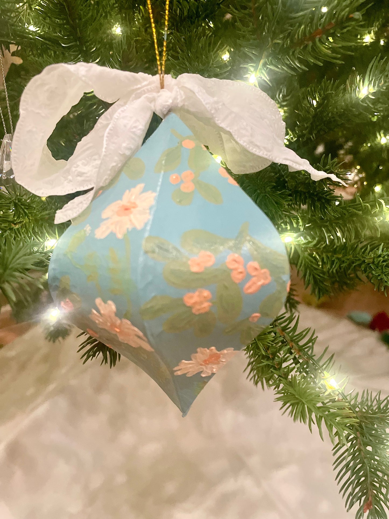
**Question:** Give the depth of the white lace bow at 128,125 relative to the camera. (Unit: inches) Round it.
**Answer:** around 6 inches

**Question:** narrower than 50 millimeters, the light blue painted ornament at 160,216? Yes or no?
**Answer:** no

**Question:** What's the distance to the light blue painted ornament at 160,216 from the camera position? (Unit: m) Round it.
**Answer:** around 0.14 meters

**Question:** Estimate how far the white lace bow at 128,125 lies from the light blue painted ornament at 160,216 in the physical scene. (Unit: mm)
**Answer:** around 40 millimeters

